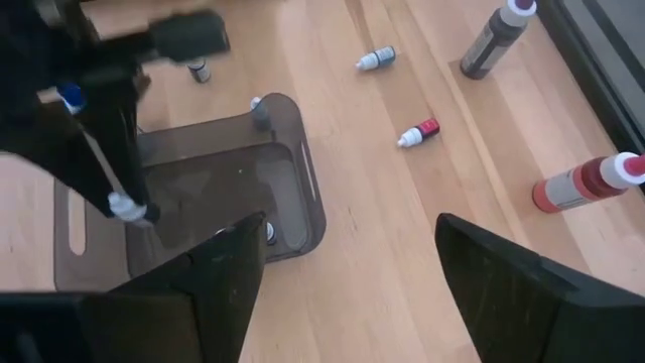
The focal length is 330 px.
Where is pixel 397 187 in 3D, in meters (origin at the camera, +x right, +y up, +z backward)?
(0.079, -0.006, -0.345)

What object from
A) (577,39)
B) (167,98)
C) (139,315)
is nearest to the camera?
(139,315)

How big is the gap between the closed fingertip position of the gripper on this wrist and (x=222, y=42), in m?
0.111

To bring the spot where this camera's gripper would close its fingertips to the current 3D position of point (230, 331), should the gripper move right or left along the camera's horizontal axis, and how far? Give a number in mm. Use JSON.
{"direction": "left", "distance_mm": 32}

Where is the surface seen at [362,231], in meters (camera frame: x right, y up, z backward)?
(0.040, -0.050, -0.329)

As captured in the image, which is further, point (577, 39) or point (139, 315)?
point (577, 39)

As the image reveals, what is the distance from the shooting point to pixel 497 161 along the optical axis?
1.174 feet

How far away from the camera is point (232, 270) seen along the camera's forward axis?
77 mm

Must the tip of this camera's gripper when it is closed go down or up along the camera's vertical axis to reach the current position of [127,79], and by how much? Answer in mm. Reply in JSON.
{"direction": "up", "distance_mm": 69}

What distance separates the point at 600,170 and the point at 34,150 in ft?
1.291

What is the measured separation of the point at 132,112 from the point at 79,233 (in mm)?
216

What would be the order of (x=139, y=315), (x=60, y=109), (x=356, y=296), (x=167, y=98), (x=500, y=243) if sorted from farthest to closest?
(x=167, y=98) > (x=356, y=296) > (x=60, y=109) > (x=500, y=243) > (x=139, y=315)

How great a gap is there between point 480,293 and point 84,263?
0.300 metres

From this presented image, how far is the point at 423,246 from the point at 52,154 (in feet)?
0.984

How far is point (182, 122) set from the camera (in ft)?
1.171

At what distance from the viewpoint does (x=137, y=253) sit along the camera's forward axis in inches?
12.29

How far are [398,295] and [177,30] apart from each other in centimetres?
27.9

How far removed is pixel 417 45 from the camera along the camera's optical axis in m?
0.402

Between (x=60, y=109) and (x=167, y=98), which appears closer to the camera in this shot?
(x=60, y=109)

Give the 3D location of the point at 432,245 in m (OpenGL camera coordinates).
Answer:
(0.111, -0.064, -0.327)

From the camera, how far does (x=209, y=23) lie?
0.149 m

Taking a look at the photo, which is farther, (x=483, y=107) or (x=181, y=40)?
(x=483, y=107)

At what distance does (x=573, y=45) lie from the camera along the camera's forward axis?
392mm

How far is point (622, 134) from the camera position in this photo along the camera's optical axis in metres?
0.361

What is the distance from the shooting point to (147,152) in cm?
31.7

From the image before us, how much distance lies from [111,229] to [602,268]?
19.35 inches

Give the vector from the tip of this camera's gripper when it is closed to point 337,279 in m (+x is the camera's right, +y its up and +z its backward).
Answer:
(0.004, -0.076, -0.204)
